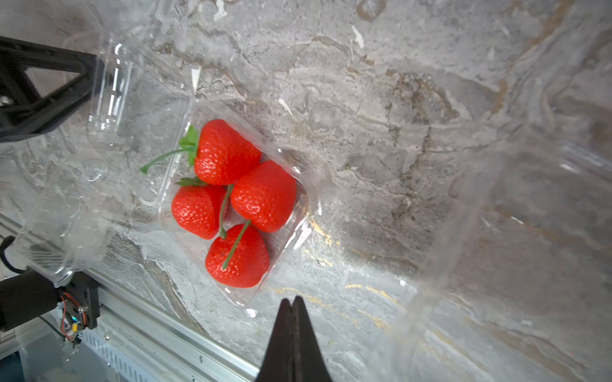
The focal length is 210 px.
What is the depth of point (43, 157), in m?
0.311
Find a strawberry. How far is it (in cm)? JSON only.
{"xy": [236, 258], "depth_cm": 13.2}
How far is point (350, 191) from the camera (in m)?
0.134
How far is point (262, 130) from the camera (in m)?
0.154
